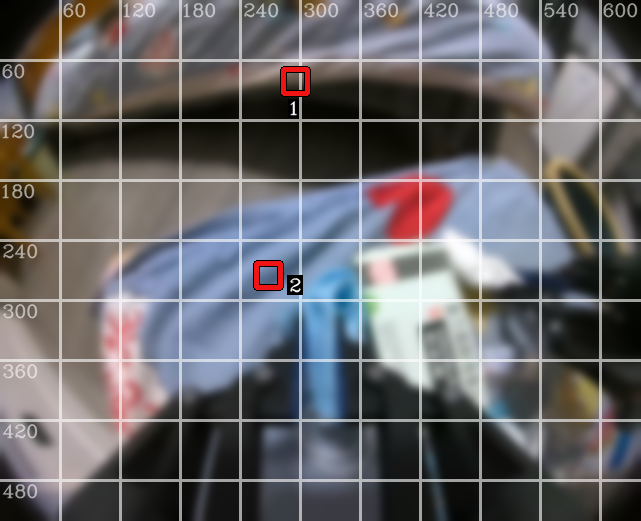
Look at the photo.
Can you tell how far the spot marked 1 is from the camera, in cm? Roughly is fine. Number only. 36
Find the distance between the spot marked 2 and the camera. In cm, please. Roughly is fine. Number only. 16
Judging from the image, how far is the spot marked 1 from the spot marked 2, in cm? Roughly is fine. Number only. 39
